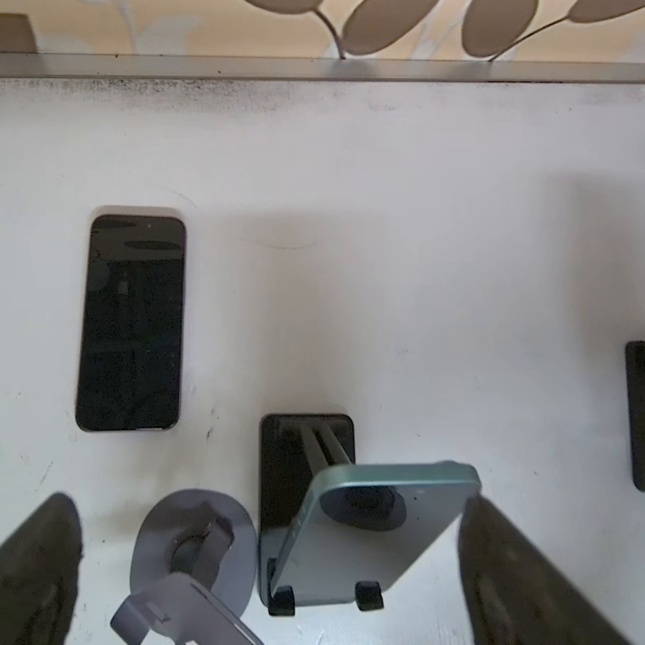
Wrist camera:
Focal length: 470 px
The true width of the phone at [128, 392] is 0.071 m.
